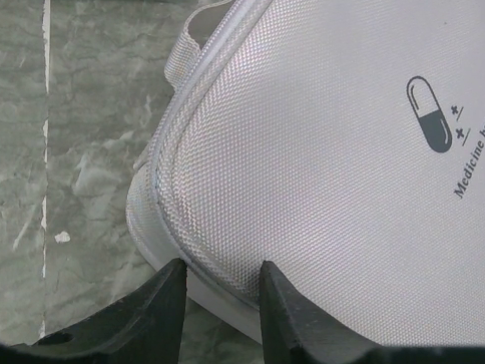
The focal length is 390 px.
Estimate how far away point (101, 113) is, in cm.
21.5
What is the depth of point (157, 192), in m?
0.137
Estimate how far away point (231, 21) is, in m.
0.151
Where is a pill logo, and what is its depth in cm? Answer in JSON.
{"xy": [423, 99], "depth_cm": 19.8}
